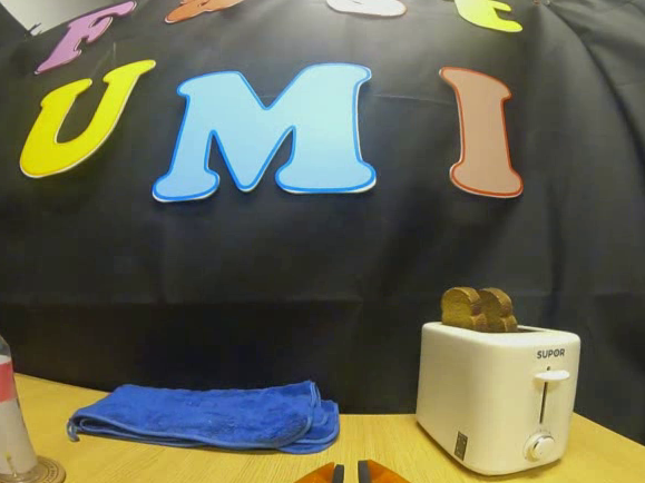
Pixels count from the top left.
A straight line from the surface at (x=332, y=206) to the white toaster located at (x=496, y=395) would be fourteen inches long.
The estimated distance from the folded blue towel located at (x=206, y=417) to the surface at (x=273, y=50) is twenty-eight inches.
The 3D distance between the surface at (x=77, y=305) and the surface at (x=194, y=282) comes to nine inches.
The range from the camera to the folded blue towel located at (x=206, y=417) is fifteen inches.
